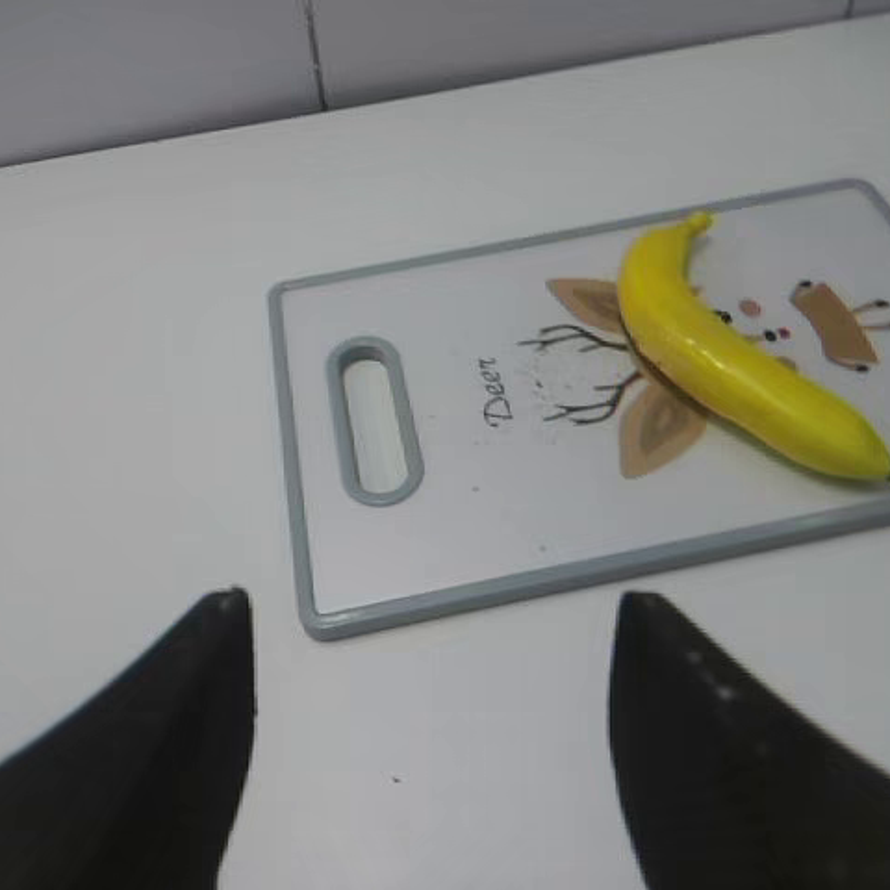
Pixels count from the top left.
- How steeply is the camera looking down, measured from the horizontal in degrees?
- 53°
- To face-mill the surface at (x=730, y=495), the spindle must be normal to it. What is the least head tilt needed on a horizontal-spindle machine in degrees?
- 90°
